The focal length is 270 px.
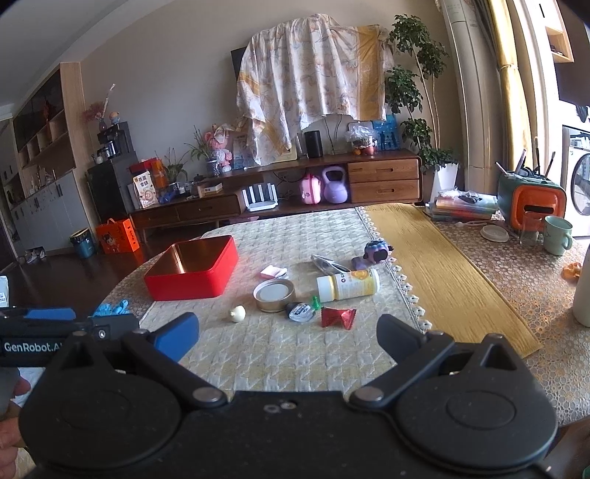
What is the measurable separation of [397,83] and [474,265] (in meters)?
1.523

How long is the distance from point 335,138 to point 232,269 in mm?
1731

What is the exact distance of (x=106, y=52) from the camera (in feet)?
6.002

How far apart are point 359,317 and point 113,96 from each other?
3041 millimetres

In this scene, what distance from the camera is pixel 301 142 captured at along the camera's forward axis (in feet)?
6.594

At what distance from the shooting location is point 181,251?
70.2cm

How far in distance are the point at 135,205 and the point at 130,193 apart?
0.120m

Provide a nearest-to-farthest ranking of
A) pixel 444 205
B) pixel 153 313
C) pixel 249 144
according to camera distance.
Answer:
pixel 153 313 → pixel 444 205 → pixel 249 144

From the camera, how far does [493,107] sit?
123.6 cm

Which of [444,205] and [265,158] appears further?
[265,158]

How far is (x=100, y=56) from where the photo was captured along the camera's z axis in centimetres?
185.6

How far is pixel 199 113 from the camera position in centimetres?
205.0

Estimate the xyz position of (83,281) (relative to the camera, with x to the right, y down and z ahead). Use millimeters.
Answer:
(-1818, 268, 1924)

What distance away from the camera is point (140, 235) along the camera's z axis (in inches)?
93.36

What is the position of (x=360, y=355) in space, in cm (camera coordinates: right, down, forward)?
(9.6, 14.2, 34.7)

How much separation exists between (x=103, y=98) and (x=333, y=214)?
2.864 meters

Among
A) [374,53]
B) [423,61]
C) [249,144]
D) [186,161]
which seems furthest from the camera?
[186,161]

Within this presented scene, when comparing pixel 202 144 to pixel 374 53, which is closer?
pixel 374 53

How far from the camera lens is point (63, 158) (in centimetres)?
233.8

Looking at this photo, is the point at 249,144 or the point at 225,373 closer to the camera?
the point at 225,373

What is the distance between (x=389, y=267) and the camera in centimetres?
52.9

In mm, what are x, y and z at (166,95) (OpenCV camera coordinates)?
(-1114, -1405, 2013)

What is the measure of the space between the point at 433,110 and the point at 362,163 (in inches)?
26.84
